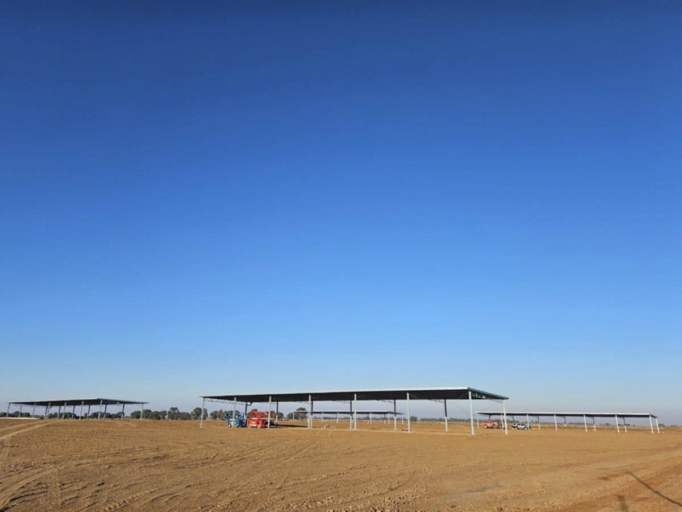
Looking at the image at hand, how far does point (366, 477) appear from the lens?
1500 centimetres

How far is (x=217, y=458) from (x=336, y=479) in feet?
21.5

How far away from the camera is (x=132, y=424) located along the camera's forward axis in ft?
179

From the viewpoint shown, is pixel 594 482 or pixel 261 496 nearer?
pixel 261 496

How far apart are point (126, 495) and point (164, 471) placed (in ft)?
12.5

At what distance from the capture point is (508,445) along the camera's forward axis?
3166cm

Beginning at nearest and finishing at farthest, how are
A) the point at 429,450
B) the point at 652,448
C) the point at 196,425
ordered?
1. the point at 429,450
2. the point at 652,448
3. the point at 196,425

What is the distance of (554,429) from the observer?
249ft

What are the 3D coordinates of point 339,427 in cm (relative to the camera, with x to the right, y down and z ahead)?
(-29, 2508, 6888)

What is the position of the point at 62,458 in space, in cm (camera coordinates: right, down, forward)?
(-984, 715, 1661)

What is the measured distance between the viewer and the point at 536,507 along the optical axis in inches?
449

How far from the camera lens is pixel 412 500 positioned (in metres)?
11.7

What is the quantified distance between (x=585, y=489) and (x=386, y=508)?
283 inches

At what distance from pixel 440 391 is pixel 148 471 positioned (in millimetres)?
36244

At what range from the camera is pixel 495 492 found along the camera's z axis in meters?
13.3

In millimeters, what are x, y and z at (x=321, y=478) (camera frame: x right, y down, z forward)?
(-580, 6779, 14336)

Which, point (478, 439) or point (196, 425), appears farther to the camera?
point (196, 425)

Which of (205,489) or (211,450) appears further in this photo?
(211,450)

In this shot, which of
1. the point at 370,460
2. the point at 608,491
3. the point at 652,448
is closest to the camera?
the point at 608,491

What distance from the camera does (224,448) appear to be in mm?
23625

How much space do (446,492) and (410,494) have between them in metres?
1.20

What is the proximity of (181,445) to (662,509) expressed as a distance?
819 inches

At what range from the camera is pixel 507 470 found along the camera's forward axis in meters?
17.9
